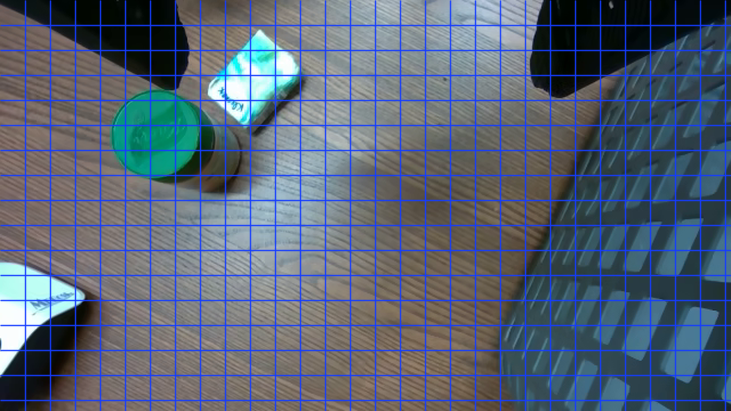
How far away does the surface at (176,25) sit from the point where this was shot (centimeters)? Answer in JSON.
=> {"result_cm": 9.1}
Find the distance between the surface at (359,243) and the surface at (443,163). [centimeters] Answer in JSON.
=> {"result_cm": 10.7}
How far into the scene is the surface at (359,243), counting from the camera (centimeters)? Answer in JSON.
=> {"result_cm": 34.0}
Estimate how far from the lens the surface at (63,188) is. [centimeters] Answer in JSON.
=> {"result_cm": 34.8}
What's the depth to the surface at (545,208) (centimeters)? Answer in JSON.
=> {"result_cm": 33.9}
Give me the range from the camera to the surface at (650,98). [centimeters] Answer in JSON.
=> {"result_cm": 24.0}
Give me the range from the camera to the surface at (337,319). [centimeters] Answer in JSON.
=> {"result_cm": 33.6}
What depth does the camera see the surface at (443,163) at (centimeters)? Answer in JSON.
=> {"result_cm": 34.4}
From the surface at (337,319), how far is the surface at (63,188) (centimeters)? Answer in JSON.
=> {"result_cm": 28.7}
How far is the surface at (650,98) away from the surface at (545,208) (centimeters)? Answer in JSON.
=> {"result_cm": 12.5}
